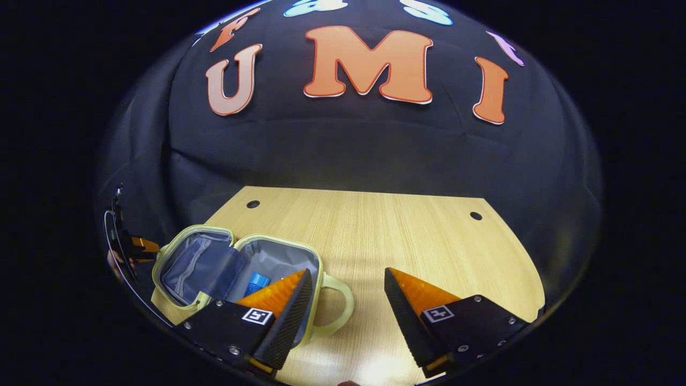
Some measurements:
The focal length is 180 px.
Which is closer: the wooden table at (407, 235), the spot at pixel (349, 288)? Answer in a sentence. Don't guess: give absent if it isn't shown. The spot at pixel (349, 288) is closer.
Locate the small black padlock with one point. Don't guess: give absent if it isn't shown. absent
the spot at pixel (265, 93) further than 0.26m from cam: yep
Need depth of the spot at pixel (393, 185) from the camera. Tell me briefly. Close to 0.583m.
